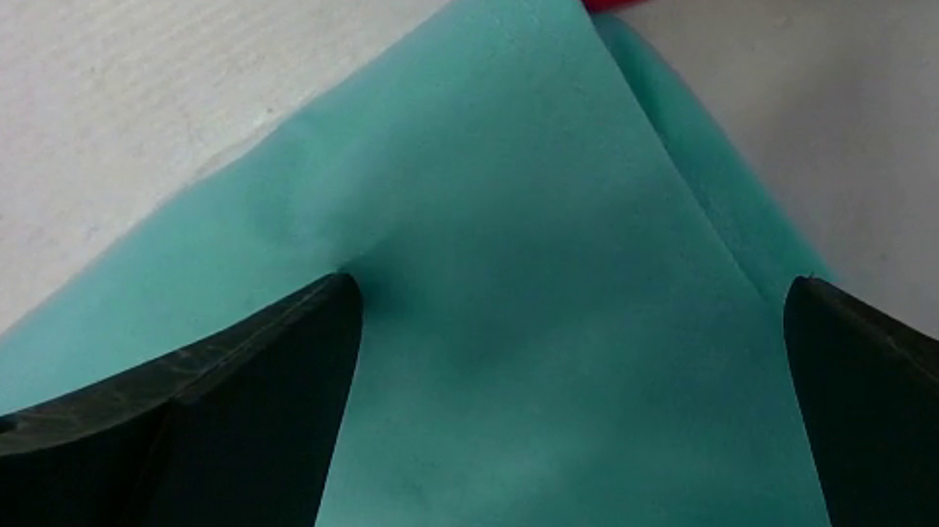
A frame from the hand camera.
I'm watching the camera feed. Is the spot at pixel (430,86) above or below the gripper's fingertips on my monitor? Above
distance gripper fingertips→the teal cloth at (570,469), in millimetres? About 40 mm
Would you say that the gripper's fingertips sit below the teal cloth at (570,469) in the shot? No
